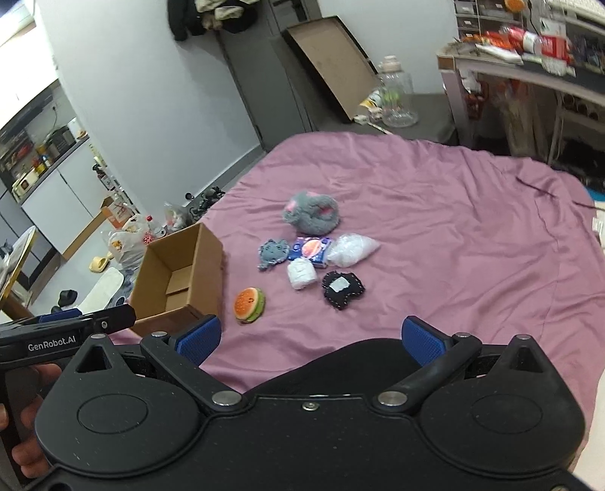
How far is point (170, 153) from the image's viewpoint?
1394 millimetres

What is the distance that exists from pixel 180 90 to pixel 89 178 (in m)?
1.394

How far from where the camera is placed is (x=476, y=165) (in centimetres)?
50.2

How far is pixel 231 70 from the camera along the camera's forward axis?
4.809 feet

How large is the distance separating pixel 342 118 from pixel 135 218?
135.4 centimetres

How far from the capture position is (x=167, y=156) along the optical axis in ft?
4.548

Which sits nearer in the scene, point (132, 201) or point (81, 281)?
point (132, 201)

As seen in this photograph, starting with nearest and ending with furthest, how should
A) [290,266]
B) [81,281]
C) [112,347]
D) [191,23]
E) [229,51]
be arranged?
[112,347]
[290,266]
[191,23]
[229,51]
[81,281]

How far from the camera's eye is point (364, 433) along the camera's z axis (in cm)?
4.6

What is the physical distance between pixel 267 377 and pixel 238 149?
169.1 centimetres

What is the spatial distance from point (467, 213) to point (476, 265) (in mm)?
104

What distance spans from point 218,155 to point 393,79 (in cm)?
126.2

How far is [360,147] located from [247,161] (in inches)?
51.68

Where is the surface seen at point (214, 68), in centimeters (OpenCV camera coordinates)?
(-57.9, -108.9, 139.1)

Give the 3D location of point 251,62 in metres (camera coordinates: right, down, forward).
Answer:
(-0.339, -1.072, 1.345)

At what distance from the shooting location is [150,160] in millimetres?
1317

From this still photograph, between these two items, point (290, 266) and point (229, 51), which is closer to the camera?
point (290, 266)

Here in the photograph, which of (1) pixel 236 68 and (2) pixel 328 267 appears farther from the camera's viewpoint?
(1) pixel 236 68

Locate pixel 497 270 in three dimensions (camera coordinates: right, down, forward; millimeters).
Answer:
(277, 33, 352)

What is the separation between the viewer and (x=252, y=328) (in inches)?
16.48

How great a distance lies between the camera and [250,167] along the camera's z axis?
179.1cm

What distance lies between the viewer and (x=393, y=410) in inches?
2.06

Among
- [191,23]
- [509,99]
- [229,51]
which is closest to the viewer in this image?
[509,99]
